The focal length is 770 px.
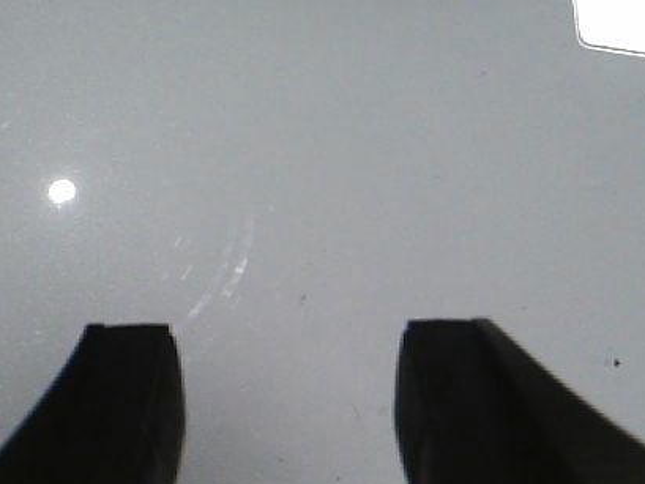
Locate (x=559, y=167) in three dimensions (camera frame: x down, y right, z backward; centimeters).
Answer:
(-4.1, 12.9, -43.5)

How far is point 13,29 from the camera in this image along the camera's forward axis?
0.431 meters

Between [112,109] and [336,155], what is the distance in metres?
0.125

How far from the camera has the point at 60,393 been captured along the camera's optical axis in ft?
0.303

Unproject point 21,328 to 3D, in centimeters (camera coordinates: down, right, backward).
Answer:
(3.9, -13.6, -35.0)

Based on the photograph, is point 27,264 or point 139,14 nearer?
point 27,264

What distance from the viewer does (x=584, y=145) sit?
1.460ft

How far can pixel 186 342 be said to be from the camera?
0.358m

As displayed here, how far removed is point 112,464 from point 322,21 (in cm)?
41.7

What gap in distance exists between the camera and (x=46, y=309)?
356mm

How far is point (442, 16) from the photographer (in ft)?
1.578

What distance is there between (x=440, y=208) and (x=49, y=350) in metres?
0.206

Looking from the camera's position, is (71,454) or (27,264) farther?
(27,264)

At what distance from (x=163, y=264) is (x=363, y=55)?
0.585ft

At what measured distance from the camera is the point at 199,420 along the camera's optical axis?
13.50 inches

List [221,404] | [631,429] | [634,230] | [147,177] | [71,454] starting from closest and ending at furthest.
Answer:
[71,454], [221,404], [631,429], [147,177], [634,230]

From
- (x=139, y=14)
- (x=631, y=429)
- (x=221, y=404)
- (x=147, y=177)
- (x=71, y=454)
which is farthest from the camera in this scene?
(x=139, y=14)

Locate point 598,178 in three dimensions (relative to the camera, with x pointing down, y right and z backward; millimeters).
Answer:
(-35, 150, -435)

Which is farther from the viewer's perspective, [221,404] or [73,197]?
[73,197]

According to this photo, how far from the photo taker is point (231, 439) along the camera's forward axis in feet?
1.119

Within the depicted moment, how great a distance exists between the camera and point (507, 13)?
0.490m

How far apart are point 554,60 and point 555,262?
0.460ft

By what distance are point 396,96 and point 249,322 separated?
163 millimetres
